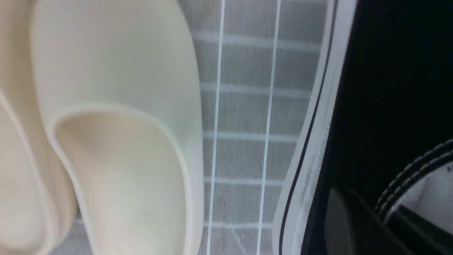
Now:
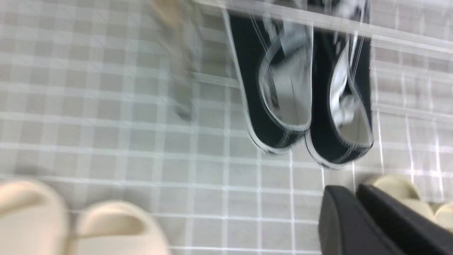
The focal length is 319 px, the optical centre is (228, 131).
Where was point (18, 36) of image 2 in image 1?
out of view
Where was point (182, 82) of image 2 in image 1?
out of view
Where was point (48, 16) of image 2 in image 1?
out of view
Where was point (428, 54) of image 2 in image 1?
out of view
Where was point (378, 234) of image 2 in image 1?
on the gripper
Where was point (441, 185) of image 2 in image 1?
out of view
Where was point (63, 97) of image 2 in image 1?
out of view
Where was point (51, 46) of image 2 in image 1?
out of view
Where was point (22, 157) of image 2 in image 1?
out of view
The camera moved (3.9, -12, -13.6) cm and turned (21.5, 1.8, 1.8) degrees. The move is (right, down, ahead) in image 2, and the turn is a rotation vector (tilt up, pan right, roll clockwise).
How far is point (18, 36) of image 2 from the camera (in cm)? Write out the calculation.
Match in image 1: out of view, so can't triangulate
Depth ≈ 47.3 cm
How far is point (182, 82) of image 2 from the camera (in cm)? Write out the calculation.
Match in image 1: out of view, so can't triangulate
Depth ≈ 49.1 cm
